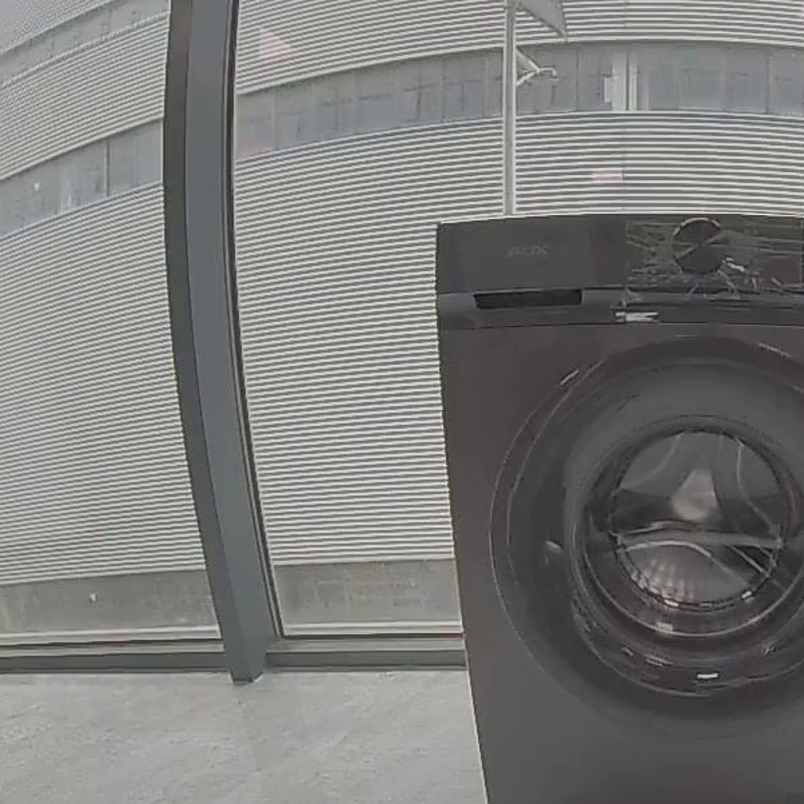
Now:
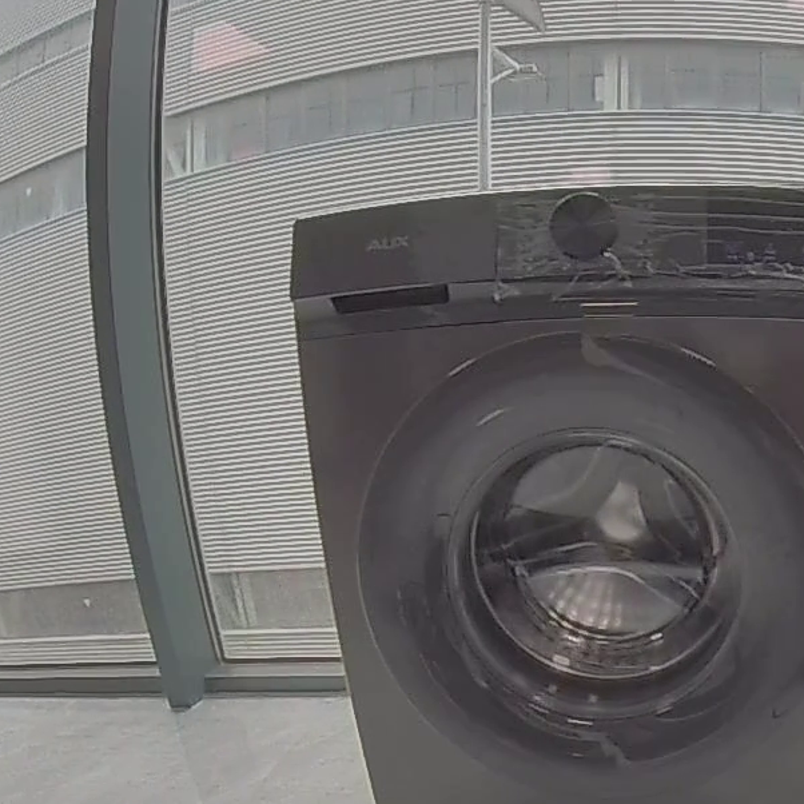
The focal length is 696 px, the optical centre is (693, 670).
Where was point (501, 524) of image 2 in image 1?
[605, 501]
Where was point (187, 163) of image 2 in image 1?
[258, 161]
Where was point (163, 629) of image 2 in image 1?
[229, 604]
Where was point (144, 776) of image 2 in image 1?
[217, 743]
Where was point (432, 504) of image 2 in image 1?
[554, 479]
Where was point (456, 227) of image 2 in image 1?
[587, 242]
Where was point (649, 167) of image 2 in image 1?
[703, 182]
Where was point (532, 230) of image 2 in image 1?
[655, 247]
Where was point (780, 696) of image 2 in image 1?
out of view
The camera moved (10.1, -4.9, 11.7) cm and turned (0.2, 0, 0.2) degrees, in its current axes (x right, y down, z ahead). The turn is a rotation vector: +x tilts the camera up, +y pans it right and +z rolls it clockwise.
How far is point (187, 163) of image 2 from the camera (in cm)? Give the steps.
In image 1: (258, 161)
Lens distortion: too large to triangulate
Depth ~ 105.7 cm
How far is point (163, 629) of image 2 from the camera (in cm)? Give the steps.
In image 1: (229, 604)
Lens distortion: too large to triangulate
Depth ~ 133.7 cm
